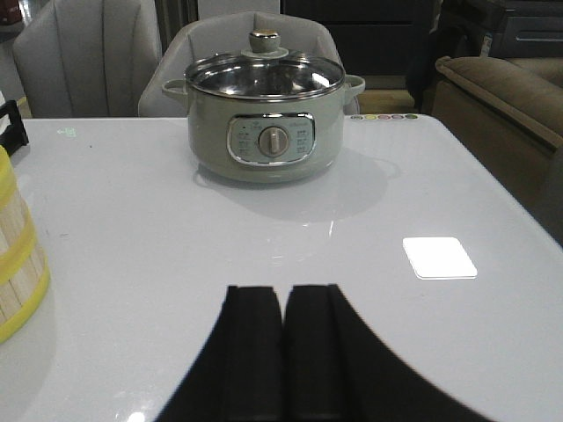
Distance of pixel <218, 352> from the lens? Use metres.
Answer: approximately 0.090 m
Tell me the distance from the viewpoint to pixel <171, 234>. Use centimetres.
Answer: approximately 54.4 cm
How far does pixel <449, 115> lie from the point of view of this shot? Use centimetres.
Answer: approximately 161.9 cm
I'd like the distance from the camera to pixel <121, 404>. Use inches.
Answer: approximately 13.8 in
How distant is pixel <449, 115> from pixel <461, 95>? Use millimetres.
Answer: approximately 102 mm
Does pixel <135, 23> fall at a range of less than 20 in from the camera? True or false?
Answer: false
